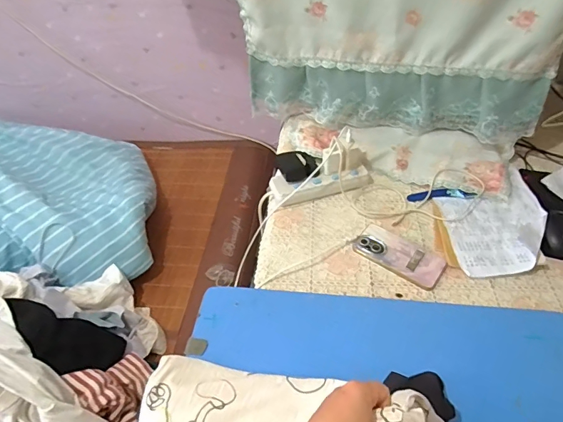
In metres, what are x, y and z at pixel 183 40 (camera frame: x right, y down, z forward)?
(-0.300, -0.528, 1.313)

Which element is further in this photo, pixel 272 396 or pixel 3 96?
pixel 3 96

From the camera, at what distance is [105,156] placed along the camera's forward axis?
50.96 inches

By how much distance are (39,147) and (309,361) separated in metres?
1.061

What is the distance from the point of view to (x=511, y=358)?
604mm

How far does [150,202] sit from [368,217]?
68.5 cm

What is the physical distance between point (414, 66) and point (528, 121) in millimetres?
272

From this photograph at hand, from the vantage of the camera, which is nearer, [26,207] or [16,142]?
[26,207]

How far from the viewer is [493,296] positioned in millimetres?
697

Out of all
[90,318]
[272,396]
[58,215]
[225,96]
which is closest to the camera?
[272,396]

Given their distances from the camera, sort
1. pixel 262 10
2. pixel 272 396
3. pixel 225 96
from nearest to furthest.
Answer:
pixel 272 396, pixel 262 10, pixel 225 96

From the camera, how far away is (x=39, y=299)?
0.941 meters

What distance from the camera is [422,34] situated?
0.811 meters

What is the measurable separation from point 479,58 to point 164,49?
953 millimetres

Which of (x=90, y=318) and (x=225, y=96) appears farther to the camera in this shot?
(x=225, y=96)

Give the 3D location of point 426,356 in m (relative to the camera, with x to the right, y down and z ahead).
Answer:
(0.227, 0.228, 0.632)

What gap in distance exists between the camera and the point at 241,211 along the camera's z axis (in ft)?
4.240

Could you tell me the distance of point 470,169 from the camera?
2.951 ft

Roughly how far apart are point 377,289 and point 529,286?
27.4 cm

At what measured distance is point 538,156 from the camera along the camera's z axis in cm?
95.8

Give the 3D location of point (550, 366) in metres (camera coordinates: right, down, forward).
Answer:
(0.401, 0.232, 0.587)

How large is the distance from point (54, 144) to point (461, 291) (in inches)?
46.94

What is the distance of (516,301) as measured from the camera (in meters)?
0.687
